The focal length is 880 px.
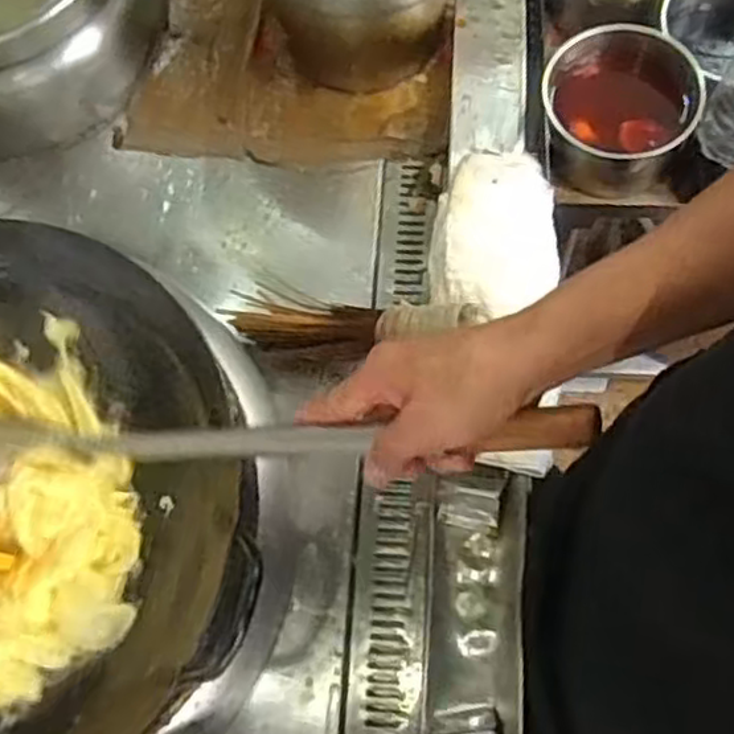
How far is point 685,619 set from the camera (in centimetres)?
36.1

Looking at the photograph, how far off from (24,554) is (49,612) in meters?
0.051

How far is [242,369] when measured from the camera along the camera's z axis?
855 millimetres

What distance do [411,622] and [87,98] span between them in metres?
0.680

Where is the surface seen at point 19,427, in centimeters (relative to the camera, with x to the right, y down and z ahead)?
(-28.2, 4.7, 73.5)

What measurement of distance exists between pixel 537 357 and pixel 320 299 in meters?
0.461

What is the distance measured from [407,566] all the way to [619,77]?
0.555 meters

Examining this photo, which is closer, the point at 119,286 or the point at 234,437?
the point at 234,437

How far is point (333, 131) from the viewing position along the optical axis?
99.9 centimetres

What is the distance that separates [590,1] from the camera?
3.061 ft

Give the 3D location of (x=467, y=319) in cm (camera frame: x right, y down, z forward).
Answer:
(9.1, -4.4, 78.2)

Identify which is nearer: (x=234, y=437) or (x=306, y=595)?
(x=234, y=437)

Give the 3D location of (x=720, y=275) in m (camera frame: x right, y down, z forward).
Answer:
(0.205, -0.054, 0.501)

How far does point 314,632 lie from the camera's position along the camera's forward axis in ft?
2.856

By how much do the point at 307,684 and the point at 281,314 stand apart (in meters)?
0.351

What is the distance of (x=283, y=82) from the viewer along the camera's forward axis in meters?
1.026

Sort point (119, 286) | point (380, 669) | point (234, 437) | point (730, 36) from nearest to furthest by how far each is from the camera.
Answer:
point (234, 437) → point (119, 286) → point (380, 669) → point (730, 36)

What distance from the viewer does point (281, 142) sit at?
3.277 feet

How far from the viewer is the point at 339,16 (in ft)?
2.796

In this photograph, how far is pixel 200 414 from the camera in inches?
28.53

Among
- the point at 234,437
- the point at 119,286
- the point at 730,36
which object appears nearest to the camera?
the point at 234,437

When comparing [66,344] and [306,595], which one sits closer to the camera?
[66,344]

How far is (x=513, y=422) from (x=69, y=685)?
1.110 feet
